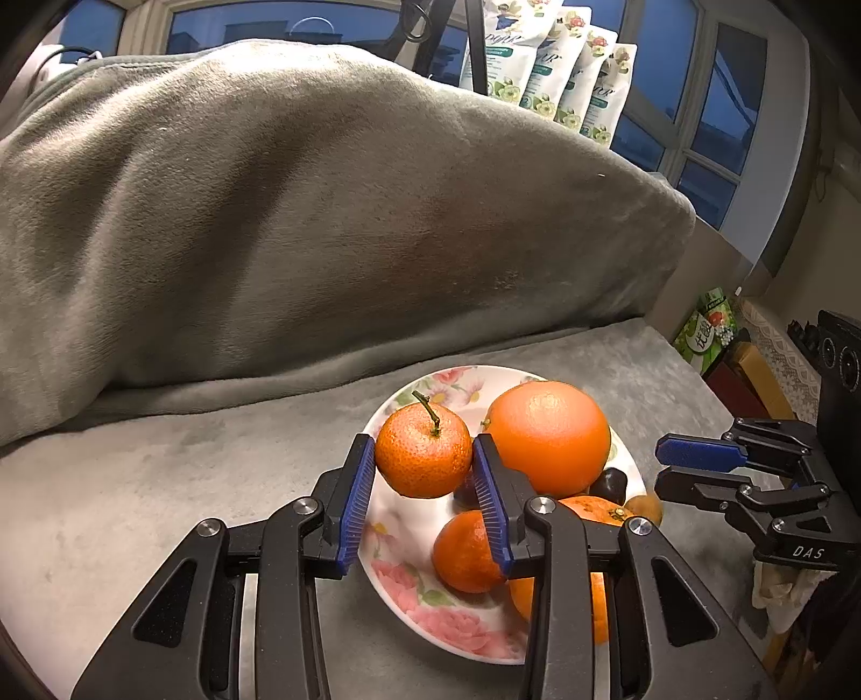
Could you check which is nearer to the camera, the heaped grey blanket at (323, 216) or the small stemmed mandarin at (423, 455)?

The small stemmed mandarin

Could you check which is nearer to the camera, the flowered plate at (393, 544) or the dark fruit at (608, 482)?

The flowered plate

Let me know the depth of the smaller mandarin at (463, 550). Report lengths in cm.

About 12.2cm

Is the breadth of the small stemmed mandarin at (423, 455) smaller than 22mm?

No

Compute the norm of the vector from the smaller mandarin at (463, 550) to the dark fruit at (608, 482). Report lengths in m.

About 0.095m

